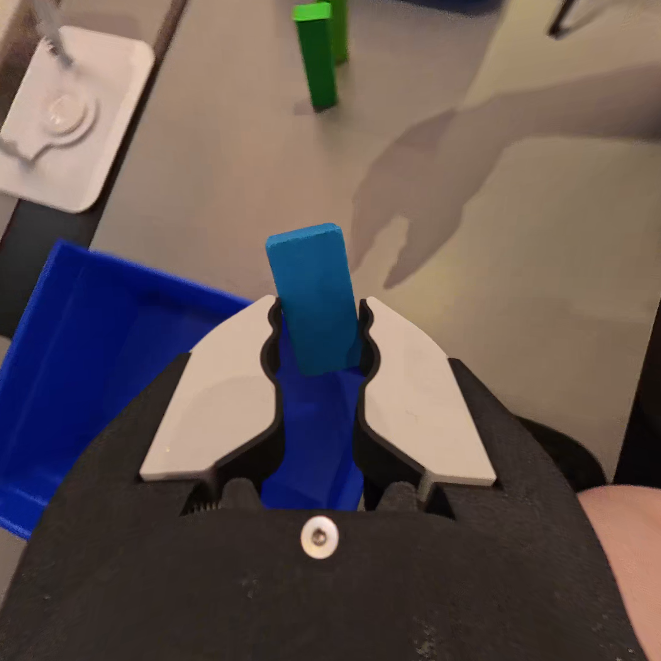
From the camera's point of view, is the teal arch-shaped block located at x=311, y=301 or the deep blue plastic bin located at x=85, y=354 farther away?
The deep blue plastic bin.
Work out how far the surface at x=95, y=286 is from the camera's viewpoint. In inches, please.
Approx. 11.0 in.
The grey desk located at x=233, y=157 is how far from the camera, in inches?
Approx. 13.5 in.
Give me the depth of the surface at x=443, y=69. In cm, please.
Approx. 32.6 cm.
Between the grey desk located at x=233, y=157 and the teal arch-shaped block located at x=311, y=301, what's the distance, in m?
Approx. 0.304 m.
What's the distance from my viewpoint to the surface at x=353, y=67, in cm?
Approx. 33.7 cm.
